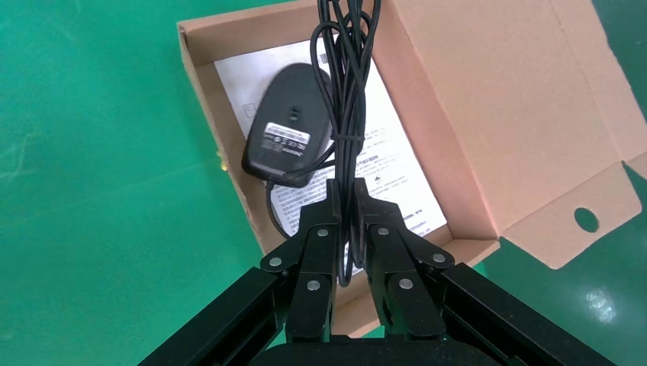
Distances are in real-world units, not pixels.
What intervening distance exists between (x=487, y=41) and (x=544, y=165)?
0.122 metres

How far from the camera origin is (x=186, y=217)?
0.252m

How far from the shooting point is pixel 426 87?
282 mm

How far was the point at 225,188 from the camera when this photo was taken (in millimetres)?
266

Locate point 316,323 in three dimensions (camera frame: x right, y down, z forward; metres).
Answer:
(-0.002, 0.031, 0.076)

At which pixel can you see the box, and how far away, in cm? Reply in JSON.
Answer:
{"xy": [458, 130], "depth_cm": 27.4}

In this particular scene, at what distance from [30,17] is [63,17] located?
19 millimetres

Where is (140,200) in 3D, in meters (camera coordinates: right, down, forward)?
(-0.136, 0.010, 0.244)

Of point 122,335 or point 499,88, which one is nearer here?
point 122,335

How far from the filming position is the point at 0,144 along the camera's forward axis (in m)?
0.221

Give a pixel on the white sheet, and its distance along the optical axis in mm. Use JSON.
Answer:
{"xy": [397, 164], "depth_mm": 314}

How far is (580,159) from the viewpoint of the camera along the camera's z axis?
31.1 cm

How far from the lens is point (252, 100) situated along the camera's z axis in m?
0.280

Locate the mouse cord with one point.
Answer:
(348,84)

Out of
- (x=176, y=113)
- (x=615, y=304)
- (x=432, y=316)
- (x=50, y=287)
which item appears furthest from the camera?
(x=615, y=304)

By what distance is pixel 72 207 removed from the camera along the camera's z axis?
22.8cm

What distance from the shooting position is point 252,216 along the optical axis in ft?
0.831

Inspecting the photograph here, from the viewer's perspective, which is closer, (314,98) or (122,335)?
(122,335)

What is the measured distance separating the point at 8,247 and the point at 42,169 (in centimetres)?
5.4

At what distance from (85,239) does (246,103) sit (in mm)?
154
